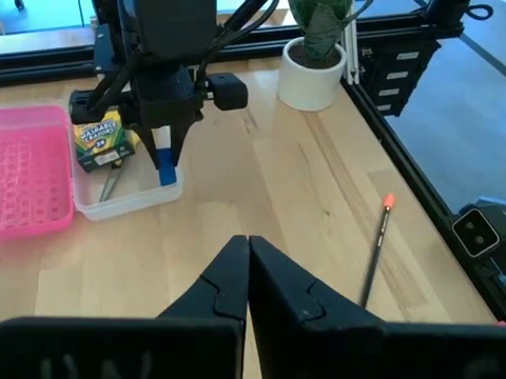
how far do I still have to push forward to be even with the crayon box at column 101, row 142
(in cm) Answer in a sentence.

The fingertips would come level with the crayon box at column 101, row 142 after a forward move of 35 centimeters.

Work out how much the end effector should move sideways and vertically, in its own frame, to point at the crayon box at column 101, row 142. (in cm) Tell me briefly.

You'd move 16 centimeters to the left and 4 centimeters down.

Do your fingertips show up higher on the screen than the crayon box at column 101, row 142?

No.

